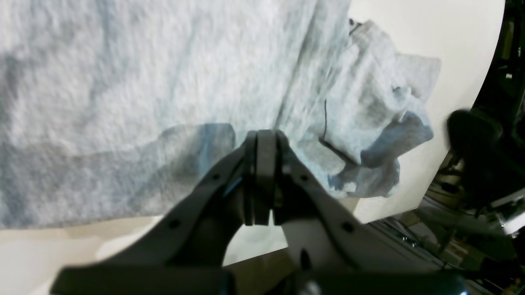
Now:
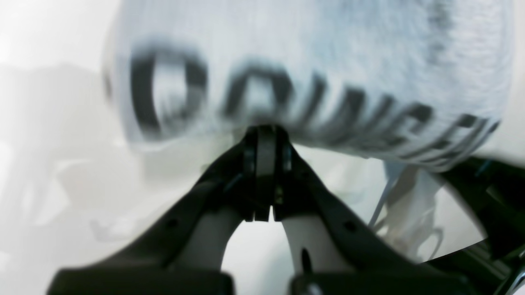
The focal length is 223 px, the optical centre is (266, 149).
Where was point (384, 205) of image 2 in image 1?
hidden
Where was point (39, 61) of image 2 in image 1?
out of view
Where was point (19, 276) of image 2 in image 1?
out of view
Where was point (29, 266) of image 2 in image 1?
out of view
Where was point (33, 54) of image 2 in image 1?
out of view
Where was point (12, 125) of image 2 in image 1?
out of view
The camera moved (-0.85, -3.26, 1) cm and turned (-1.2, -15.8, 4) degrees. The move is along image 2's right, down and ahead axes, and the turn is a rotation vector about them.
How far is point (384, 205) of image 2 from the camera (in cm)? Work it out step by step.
Match in image 1: hidden, so can't triangulate
Depth ≈ 26.9 cm
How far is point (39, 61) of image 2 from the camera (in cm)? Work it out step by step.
Match in image 1: out of view, so can't triangulate
Depth ≈ 10.1 cm
